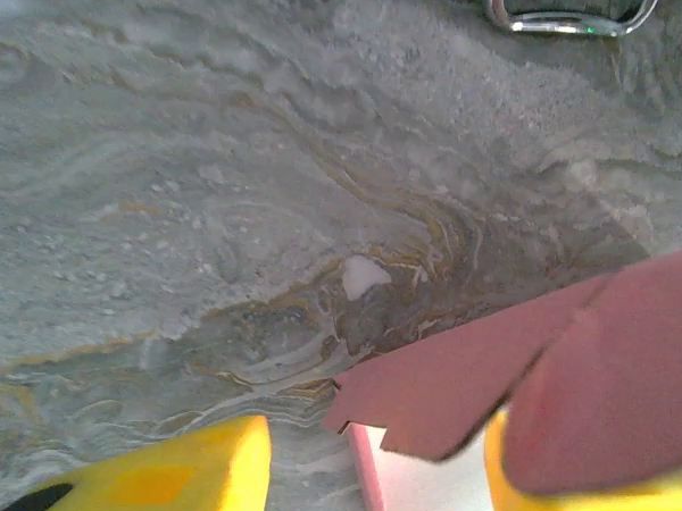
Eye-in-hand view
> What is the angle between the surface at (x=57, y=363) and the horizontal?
0°.
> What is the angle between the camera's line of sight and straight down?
15°.
